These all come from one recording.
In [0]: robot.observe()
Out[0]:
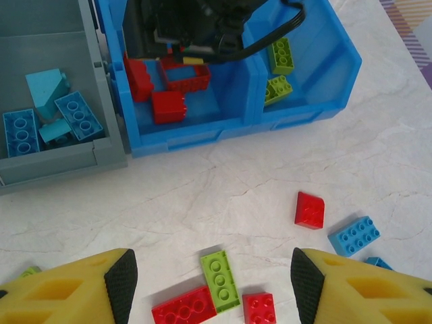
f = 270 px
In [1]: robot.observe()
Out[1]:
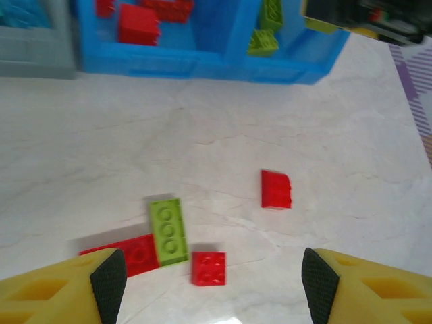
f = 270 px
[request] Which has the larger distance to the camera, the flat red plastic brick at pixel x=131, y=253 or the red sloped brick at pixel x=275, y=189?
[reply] the red sloped brick
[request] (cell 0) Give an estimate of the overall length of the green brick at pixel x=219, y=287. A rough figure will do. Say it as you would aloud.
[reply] six centimetres
